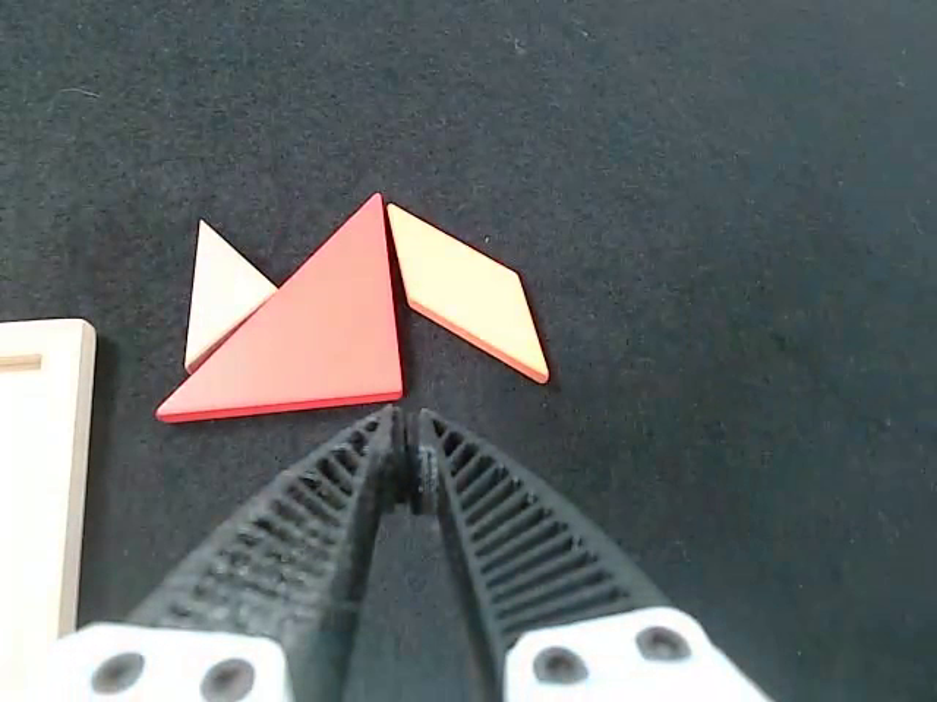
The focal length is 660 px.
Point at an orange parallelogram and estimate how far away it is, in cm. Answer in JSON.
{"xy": [470, 300], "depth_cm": 20.7}
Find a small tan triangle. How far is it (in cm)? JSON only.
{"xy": [220, 284], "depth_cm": 20.2}
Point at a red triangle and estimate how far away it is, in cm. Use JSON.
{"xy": [306, 337], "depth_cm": 19.8}
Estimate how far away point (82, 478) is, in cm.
18.6
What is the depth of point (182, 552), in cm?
18.1
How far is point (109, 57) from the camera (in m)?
0.240
